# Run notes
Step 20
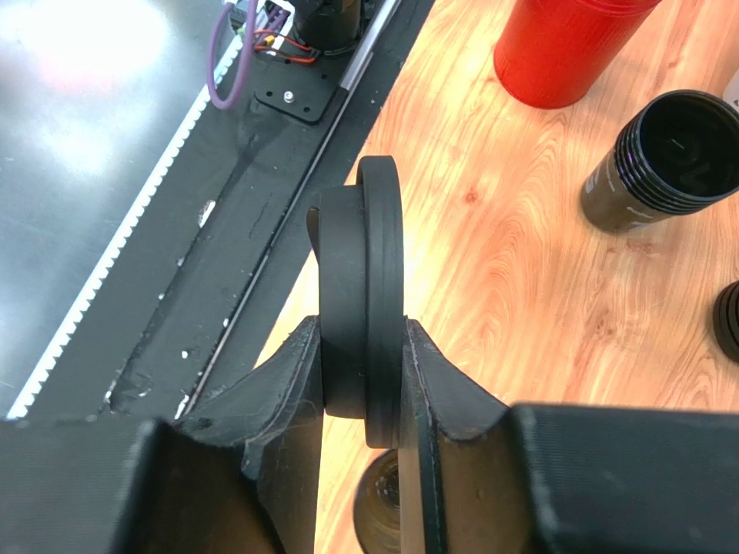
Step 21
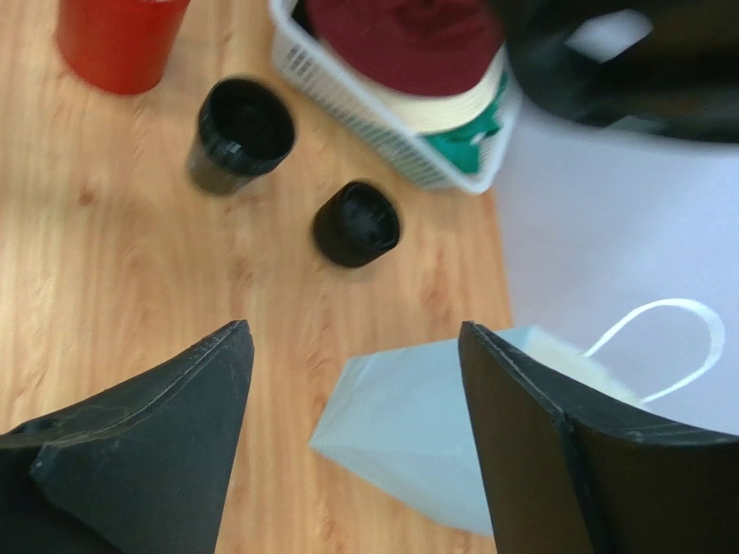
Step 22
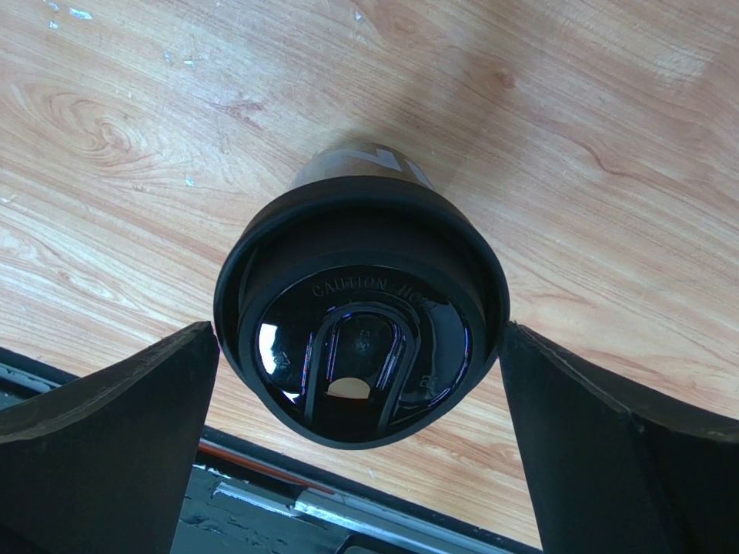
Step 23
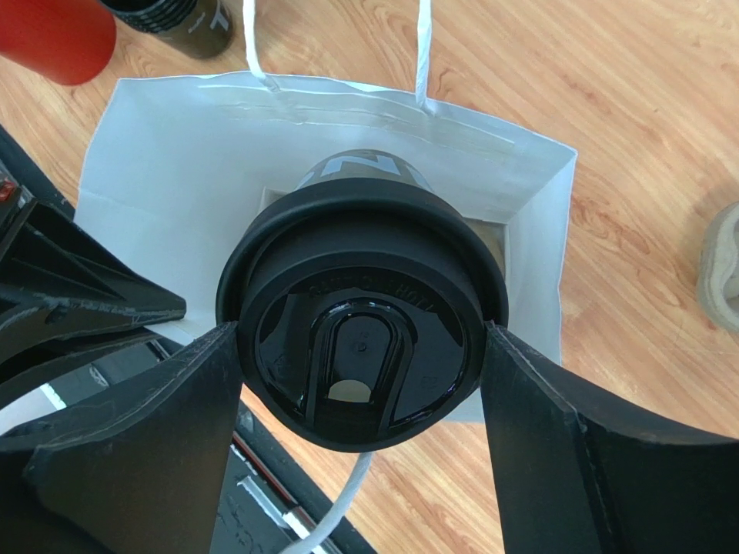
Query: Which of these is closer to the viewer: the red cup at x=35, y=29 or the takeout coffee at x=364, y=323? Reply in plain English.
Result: The takeout coffee, I think.
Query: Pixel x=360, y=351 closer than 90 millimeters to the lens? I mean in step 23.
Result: No.
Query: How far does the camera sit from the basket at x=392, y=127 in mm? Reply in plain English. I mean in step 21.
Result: Depth: 590 millimeters.
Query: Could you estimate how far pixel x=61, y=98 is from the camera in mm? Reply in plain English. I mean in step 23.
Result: I'd estimate 544 millimeters.
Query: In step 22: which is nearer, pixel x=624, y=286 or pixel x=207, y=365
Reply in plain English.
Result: Pixel x=207, y=365 is nearer.
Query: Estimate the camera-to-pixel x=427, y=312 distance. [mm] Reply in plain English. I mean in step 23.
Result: I'd say 137 millimeters.
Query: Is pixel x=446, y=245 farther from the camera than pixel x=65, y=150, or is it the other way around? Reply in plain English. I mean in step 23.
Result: The farther one is pixel x=65, y=150.
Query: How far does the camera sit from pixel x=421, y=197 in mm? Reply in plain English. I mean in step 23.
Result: Depth: 139 millimeters.
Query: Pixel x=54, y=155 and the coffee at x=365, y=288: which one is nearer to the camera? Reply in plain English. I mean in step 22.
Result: The coffee at x=365, y=288 is closer to the camera.
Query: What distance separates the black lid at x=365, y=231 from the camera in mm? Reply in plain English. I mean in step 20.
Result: It's about 126 millimeters away.
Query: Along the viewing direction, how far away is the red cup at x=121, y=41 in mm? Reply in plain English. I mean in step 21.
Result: Looks like 440 millimeters.
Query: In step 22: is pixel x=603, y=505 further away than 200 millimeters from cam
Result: No.
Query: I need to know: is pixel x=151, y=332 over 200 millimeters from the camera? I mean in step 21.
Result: Yes.
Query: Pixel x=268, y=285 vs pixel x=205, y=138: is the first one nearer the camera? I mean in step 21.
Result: No.
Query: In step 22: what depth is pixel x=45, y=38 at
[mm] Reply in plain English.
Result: The camera is 208 millimeters from pixel x=45, y=38.
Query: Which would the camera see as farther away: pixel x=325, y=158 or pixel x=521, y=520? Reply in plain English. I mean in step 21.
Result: Pixel x=325, y=158 is deeper.
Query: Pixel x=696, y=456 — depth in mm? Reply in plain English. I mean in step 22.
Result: 62 millimeters or so.
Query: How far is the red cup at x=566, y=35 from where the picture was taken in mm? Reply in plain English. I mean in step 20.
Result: 413 millimeters from the camera.
